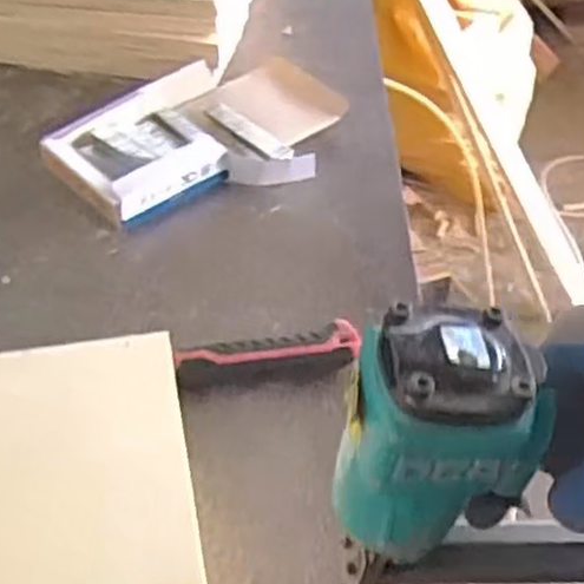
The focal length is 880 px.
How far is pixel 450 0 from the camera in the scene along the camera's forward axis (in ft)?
5.259

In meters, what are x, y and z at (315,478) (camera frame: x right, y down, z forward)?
(0.017, 0.132, 0.617)

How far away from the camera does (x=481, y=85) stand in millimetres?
1660

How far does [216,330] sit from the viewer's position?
0.689m

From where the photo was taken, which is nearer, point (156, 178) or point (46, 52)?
point (156, 178)

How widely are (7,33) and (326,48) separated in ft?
1.117

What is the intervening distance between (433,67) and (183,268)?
107.5cm

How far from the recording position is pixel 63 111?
0.893 metres

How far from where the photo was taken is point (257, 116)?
877 millimetres

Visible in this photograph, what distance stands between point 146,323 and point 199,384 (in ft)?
0.290

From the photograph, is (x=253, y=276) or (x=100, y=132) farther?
(x=100, y=132)

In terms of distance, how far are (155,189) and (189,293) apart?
0.106 metres

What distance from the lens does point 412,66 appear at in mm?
1703

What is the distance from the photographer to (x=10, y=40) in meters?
0.947

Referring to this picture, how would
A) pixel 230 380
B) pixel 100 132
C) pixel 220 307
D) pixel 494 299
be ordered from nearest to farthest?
1. pixel 230 380
2. pixel 220 307
3. pixel 100 132
4. pixel 494 299

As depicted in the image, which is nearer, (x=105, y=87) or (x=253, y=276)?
(x=253, y=276)

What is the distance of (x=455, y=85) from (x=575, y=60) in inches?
33.39

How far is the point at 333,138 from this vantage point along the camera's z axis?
2.858 feet

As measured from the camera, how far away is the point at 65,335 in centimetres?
68.4

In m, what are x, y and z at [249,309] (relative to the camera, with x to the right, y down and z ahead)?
(-0.034, 0.014, 0.705)

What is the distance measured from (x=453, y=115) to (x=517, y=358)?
1.474m

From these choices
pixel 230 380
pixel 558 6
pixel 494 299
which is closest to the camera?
pixel 230 380

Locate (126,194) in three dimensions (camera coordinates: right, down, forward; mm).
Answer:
(-141, -83, 756)
